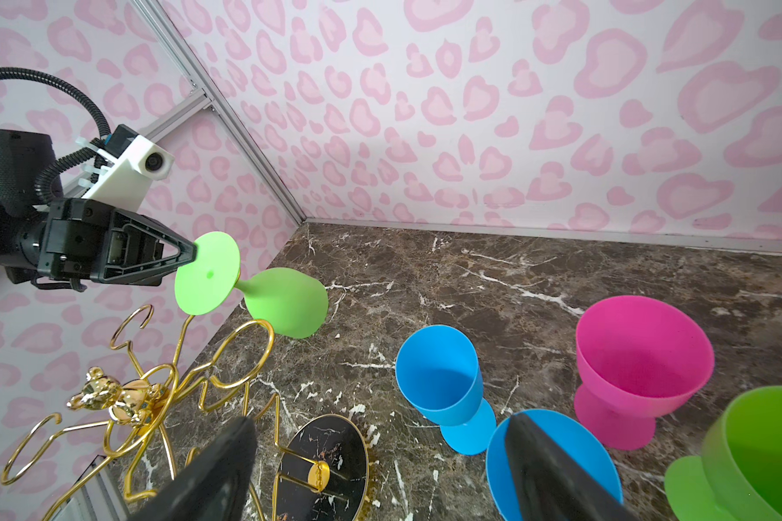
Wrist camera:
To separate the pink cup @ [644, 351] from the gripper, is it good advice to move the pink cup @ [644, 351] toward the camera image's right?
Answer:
Yes
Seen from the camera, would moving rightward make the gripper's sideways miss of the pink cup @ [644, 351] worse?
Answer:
No
